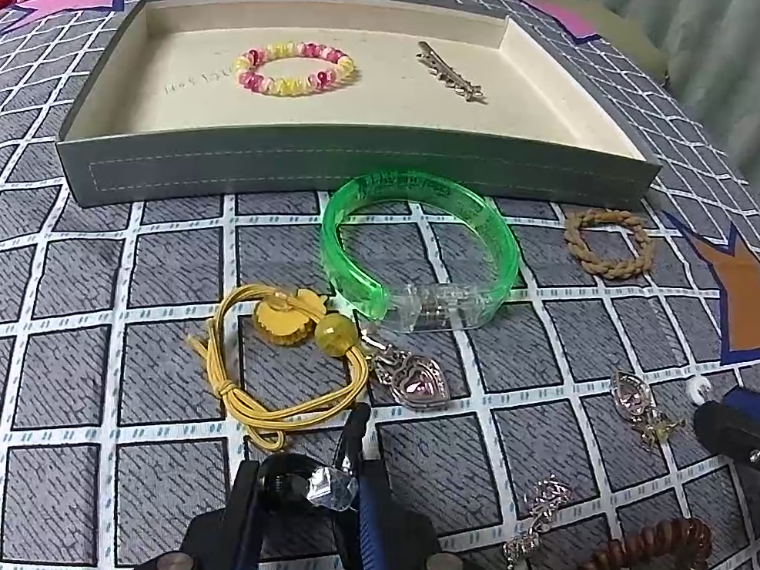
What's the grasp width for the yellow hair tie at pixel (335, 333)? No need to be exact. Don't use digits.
Five centimetres
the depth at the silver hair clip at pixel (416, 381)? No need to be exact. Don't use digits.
Fifteen centimetres
